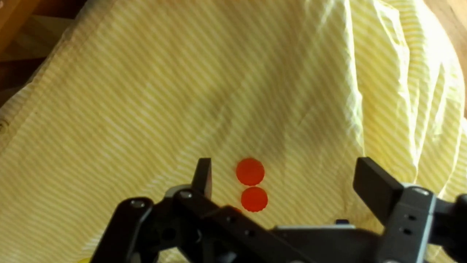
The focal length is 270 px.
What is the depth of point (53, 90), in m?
0.27
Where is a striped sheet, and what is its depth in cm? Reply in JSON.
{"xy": [305, 84], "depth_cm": 25.1}
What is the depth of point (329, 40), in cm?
23.1
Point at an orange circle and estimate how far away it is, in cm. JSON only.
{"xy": [253, 194], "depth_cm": 31.8}
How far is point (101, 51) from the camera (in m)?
0.26
